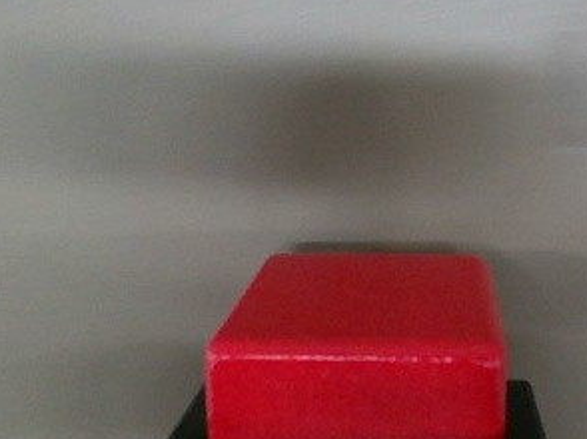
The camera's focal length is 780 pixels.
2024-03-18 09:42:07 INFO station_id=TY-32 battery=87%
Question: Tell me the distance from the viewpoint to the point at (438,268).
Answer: 16.2 cm

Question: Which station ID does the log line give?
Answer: The log line gives the station ID as TY-32.

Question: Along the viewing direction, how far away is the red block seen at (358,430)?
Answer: 13.0 cm

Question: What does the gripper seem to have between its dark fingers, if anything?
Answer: A red block

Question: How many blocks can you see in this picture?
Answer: Just one

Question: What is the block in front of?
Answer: The block is in front of a plain grey surface.

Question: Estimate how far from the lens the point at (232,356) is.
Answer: 13.1 cm

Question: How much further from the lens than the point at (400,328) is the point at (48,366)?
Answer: 6.6 cm

